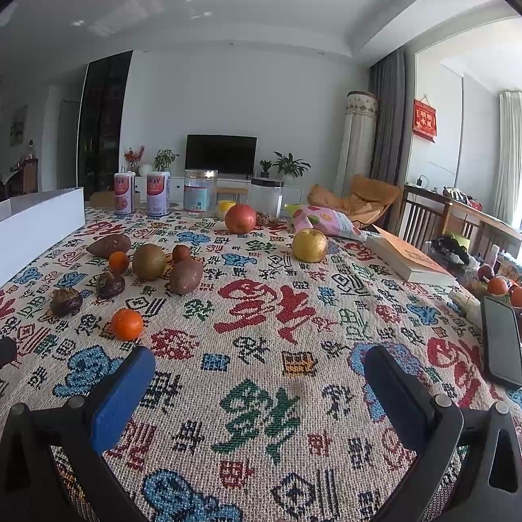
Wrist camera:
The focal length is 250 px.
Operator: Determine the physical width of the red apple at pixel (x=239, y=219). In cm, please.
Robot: Approx. 6.9 centimeters
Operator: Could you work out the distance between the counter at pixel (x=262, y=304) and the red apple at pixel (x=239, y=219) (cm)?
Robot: Approx. 26.3 centimeters
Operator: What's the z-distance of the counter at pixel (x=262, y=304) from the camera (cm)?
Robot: Approx. 29.8 centimeters
